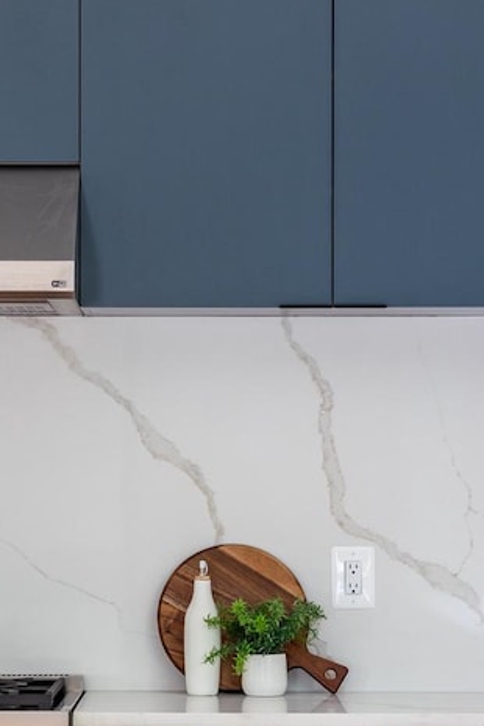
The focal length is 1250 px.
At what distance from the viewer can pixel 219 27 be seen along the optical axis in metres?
2.56

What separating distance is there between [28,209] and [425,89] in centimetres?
82

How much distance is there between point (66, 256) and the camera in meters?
2.40

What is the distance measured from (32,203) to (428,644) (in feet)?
4.19

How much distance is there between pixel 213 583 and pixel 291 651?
23 cm

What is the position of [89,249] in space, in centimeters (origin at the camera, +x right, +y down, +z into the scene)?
(-30, -22, 251)

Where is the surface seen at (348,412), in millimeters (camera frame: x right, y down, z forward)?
(239, 113, 2814)

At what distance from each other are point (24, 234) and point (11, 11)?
1.52 feet

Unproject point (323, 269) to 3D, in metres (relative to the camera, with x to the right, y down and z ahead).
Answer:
(0.16, -0.18, 2.51)

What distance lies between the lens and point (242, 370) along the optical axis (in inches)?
111

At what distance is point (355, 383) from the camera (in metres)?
2.82

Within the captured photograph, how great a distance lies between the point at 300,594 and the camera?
107 inches

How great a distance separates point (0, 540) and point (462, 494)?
3.40 ft

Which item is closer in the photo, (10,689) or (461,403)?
(10,689)

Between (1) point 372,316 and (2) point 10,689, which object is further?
(1) point 372,316

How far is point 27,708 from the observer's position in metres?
2.24

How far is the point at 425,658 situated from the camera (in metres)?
2.75

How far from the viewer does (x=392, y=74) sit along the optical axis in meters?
2.56

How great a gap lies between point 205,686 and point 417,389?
0.81 metres

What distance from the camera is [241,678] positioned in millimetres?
2595
